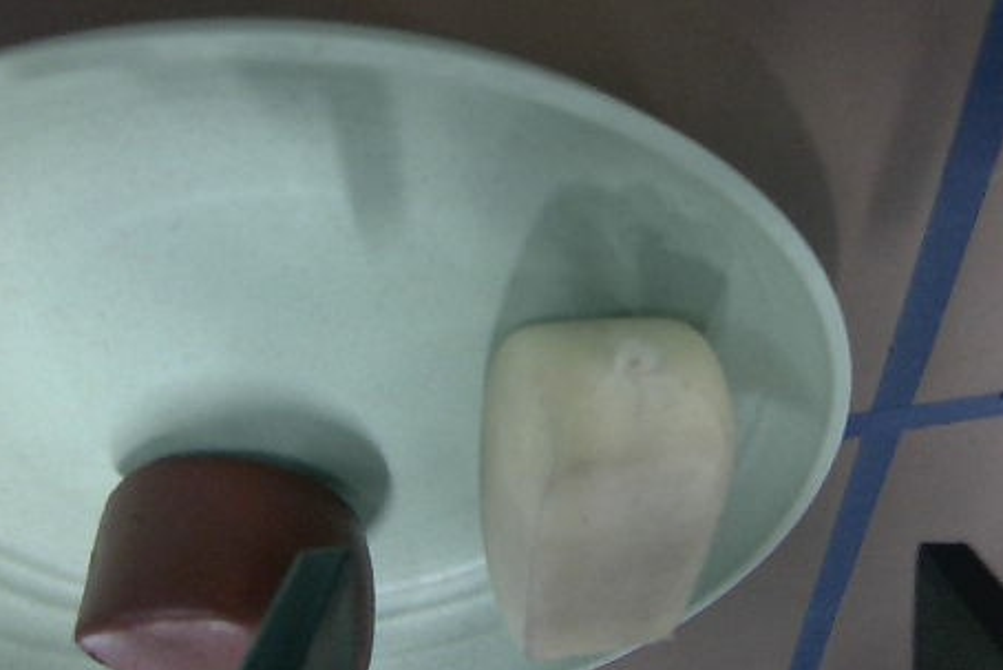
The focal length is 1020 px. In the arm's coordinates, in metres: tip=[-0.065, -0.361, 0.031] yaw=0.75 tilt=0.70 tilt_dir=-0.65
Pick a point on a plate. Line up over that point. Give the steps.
Plate: at (133, 244)
Where the gripper would land: (628, 580)
Error right in the image ~ -0.068 m
Error up in the image ~ 0.046 m
Image right, in the arm's axes = (cos(yaw), sin(yaw)) = (cos(0.75), sin(0.75)) = (0.732, 0.682)
Image up, in the arm's axes = (-sin(yaw), cos(yaw)) = (-0.682, 0.732)
Move = error right * image right + error up * image up = -0.068 * (0.732, 0.682) + 0.046 * (-0.682, 0.732) = (-0.081, -0.013) m
Goal = tip + move = (-0.065, -0.361) + (-0.081, -0.013) = (-0.146, -0.374) m
Distance to move = sqrt((-0.081)**2 + (-0.013)**2) = 0.082 m
Lined up before the move (within 0.02 m)? 0.082 >= 0.02, so no
